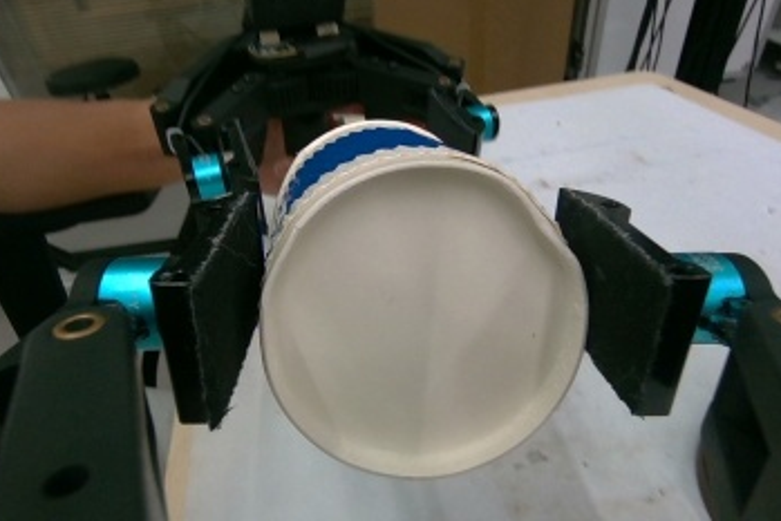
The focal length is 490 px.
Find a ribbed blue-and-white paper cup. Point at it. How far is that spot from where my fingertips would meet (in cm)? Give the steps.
Where the fingertips would meet: at (407, 280), depth ≈ 11.2 cm
Ribbed blue-and-white paper cup: at (424, 298), depth ≈ 8.3 cm
Ahead = object depth - fingertip depth = 8.3 - 11.2 = -2.9 cm
Right of the fingertips ≈ 0.1 cm
Down from the fingertips ≈ 0.1 cm
Distance = √(ahead² + right² + down²) = √((-2.9)² + 0.1² + 0.1²) = 2.9 cm
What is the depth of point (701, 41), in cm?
122.4
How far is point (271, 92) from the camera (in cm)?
21.1
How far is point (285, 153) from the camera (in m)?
0.25
